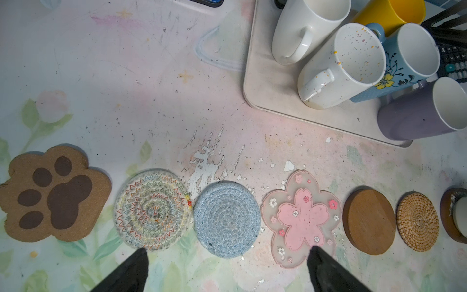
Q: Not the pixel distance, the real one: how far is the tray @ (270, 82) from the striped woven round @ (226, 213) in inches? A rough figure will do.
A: approximately 9 in
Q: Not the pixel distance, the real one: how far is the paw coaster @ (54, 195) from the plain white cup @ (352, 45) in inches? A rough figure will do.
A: approximately 18 in
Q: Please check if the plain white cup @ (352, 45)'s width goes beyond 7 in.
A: no
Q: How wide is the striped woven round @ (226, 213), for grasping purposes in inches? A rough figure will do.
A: approximately 4 in
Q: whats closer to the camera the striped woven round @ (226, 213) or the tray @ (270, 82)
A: the striped woven round
